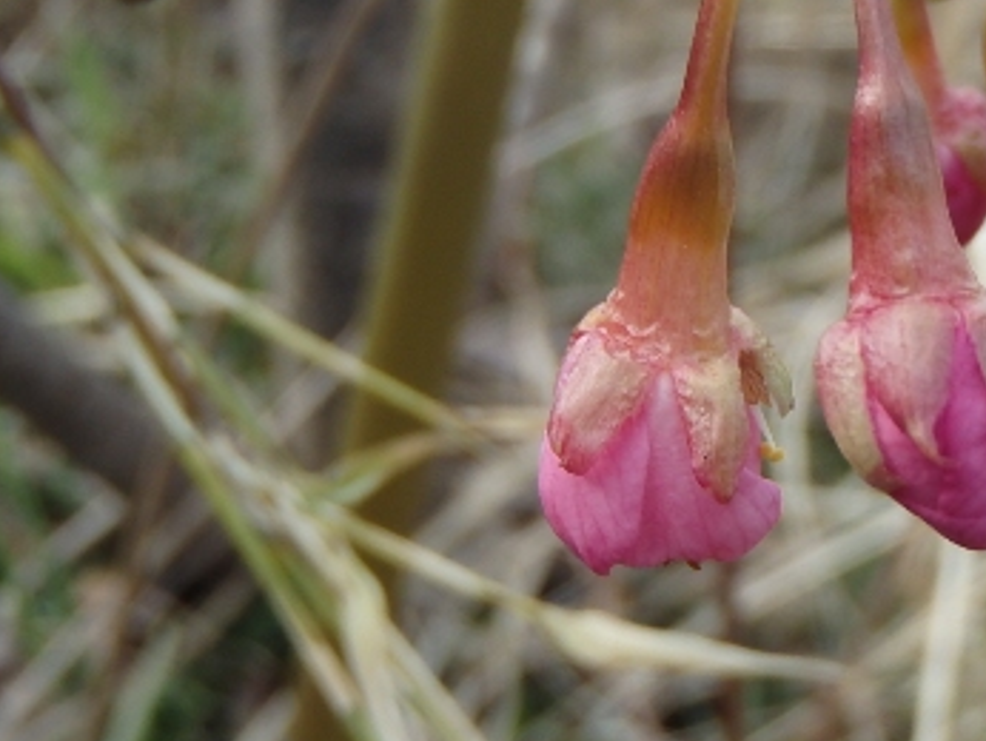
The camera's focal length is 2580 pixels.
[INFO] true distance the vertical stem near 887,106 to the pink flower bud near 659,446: 17 mm.
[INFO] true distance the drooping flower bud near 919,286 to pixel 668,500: 14 mm.
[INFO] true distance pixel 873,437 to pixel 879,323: 5 mm.
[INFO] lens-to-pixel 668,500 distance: 109 mm.
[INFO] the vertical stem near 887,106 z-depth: 106 mm.
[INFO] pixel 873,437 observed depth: 107 mm.
